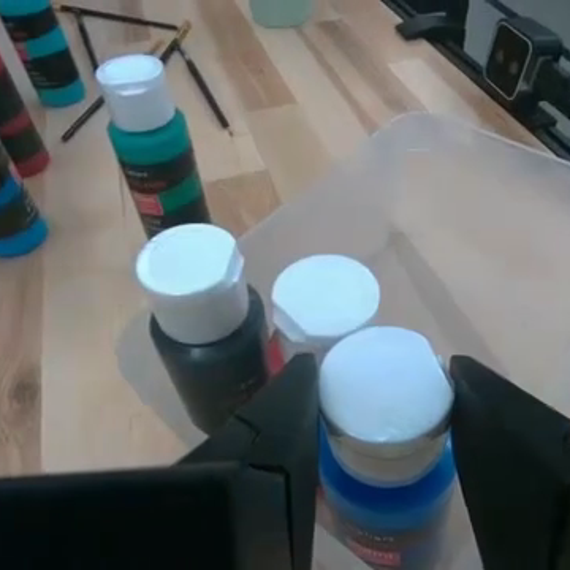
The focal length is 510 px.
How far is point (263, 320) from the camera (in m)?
0.149
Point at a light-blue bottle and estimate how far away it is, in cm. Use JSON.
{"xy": [34, 30], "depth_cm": 33.4}
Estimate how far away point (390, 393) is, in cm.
9.5
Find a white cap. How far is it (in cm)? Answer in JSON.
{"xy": [129, 73], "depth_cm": 20.3}
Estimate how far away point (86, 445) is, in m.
0.203
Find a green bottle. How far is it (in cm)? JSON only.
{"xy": [154, 149], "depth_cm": 21.8}
